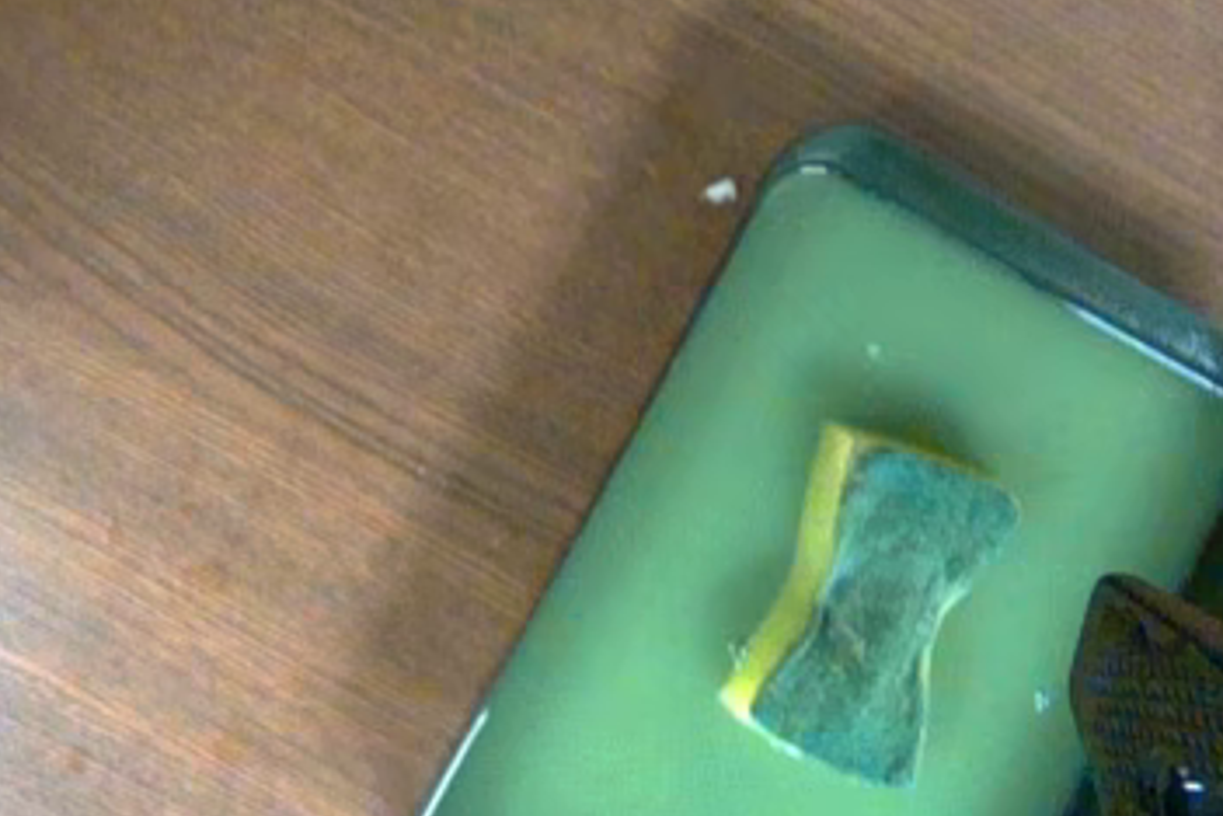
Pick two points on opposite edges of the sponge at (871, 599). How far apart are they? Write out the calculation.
True size ≈ 9.1 cm
Edges: (811, 755), (928, 456)
Apparent size = sqrt((928 - 811)^2 + (755 - 456)^2) = 321 px
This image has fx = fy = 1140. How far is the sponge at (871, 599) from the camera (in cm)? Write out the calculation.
Depth = focal length * true size / apparent size = 1140 * 9.1 / 321 = 32.3 cm
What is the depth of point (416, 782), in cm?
34.3
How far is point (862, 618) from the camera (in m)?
0.324
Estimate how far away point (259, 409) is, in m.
0.349
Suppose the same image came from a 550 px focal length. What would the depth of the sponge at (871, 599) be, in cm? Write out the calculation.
Depth = focal length * true size / apparent size = 550 * 9.1 / 321 = 15.6 cm
